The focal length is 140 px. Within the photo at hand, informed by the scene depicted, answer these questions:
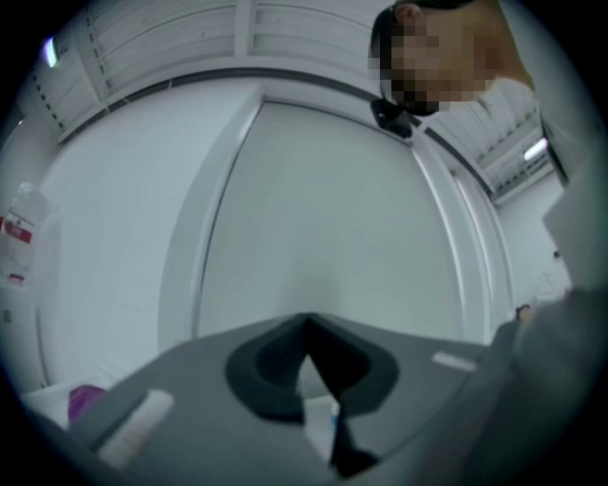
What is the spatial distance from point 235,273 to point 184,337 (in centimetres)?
26.0

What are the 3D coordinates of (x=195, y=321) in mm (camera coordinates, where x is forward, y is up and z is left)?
(350, -244, 345)

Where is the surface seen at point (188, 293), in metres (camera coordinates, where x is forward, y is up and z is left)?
(0.353, -0.154, 0.356)

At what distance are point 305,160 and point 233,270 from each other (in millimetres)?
616

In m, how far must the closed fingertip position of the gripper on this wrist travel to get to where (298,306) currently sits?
0.362

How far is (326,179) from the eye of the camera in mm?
658

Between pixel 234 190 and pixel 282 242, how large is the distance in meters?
0.303

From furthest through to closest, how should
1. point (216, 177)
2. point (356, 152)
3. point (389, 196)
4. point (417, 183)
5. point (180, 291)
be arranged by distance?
point (417, 183)
point (356, 152)
point (389, 196)
point (216, 177)
point (180, 291)

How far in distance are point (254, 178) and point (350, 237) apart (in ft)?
1.577

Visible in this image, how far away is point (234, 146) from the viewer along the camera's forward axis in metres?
0.589

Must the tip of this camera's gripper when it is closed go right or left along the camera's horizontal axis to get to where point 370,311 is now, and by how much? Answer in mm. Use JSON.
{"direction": "right", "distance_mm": 235}

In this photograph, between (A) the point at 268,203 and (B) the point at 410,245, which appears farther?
(B) the point at 410,245

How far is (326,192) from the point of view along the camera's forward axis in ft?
2.062

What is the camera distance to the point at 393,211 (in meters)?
0.704

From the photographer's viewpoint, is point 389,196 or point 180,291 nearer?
point 180,291

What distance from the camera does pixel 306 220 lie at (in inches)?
21.76

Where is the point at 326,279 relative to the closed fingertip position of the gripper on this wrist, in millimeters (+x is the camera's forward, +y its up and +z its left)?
(380, -73, -66)

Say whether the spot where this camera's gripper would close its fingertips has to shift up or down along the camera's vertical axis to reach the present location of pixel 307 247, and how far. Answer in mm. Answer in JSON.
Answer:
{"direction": "up", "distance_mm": 40}

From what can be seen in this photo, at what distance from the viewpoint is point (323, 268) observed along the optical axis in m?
0.501

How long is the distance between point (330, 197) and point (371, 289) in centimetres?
42.9

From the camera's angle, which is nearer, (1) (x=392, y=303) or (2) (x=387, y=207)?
(1) (x=392, y=303)

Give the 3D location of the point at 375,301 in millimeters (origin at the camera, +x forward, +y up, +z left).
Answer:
(501, -225, -273)

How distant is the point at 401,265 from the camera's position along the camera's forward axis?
1.934ft

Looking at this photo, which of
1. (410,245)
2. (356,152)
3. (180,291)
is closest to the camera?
(180,291)

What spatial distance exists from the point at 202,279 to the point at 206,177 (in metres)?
0.346

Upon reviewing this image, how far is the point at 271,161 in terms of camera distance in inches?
24.68

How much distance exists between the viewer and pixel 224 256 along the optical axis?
44.1cm
